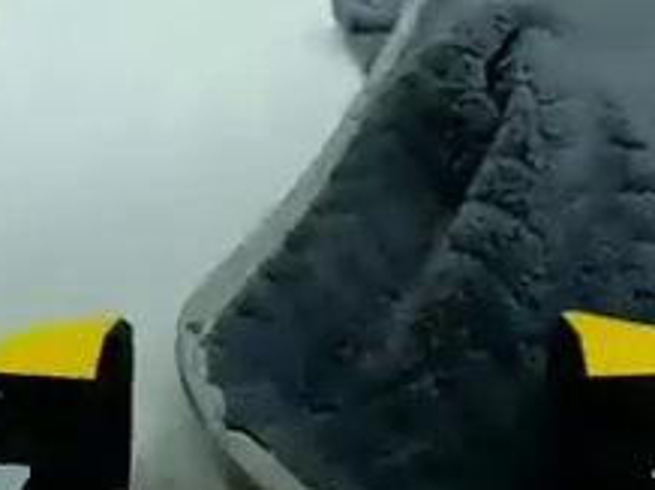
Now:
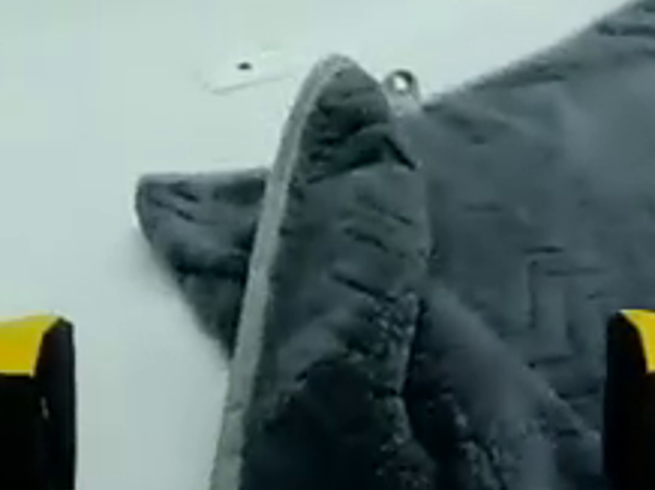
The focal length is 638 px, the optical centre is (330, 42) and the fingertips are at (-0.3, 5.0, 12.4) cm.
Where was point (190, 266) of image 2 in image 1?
[363, 28]
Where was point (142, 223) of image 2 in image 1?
[332, 8]
